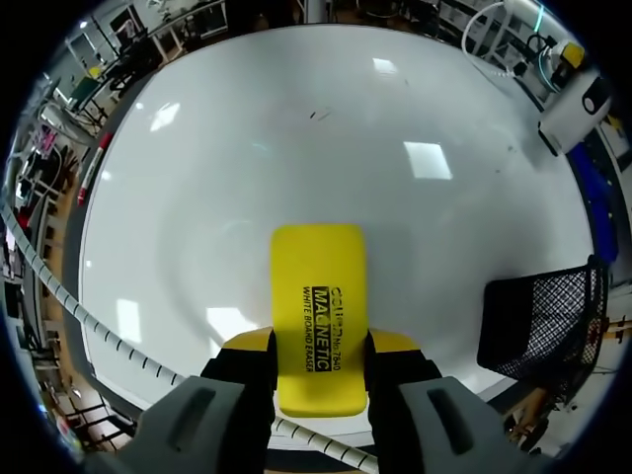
delta depth the whiteboard seen at (297,147) vs the eraser seen at (318,286)?
6.0 cm
If I'm looking through this camera, how far away is point (465,151)?
15.3 cm
Which is nearer in depth, point (258,335) or point (320,84)?
Point (258,335)
Does point (431,266) sit beyond the 20 cm mark from the camera?
No
Estimate how far from the lens point (381,218) is.
13.8 cm
What's the range from the camera to point (197,125)?
16.6 cm
What is the distance between the camera and point (232,107)?
17.0 cm
Estimate the true distance between the eraser seen at (318,286) and the whiteboard seen at (297,147).
11.4 cm
